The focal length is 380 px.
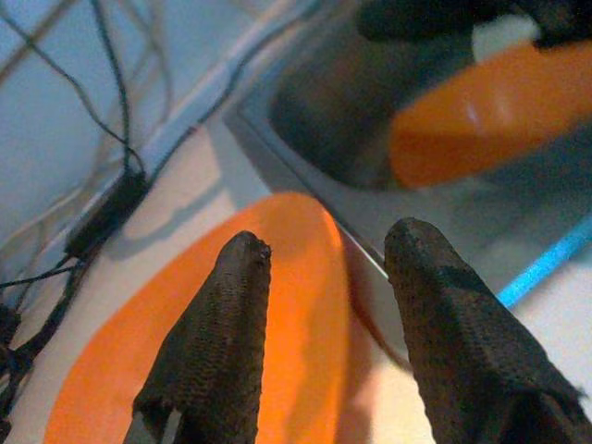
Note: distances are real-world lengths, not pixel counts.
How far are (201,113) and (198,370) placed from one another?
19.55 inches

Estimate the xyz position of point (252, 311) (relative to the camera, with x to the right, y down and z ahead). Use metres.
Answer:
(-0.010, 0.018, 0.077)

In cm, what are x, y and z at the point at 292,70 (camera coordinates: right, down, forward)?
(-0.9, -17.8, 43.4)

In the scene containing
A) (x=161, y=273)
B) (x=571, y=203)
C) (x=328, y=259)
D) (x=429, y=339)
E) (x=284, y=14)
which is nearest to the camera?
(x=429, y=339)

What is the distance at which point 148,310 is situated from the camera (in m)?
0.263

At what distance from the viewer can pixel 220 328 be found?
67mm

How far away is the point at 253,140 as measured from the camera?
1.214ft

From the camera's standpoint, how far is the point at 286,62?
0.447 metres

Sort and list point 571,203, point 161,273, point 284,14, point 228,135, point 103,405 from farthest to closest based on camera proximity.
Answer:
1. point 284,14
2. point 228,135
3. point 161,273
4. point 103,405
5. point 571,203

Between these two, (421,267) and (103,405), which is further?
(103,405)

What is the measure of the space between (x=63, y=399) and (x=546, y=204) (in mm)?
311

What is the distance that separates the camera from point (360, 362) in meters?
0.144

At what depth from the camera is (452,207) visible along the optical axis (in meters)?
0.164

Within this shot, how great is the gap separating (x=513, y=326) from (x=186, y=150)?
476 mm

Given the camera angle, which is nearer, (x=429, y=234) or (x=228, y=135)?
(x=429, y=234)

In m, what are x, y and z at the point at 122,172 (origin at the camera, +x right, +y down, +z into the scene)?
(-0.234, -0.068, 0.488)

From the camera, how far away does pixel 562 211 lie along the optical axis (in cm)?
13.1

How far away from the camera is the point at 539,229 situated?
132mm

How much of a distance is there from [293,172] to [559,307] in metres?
0.195

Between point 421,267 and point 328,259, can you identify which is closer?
point 421,267

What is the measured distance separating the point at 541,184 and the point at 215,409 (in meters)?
0.141

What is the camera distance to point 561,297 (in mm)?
120

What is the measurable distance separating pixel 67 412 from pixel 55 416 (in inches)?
0.48
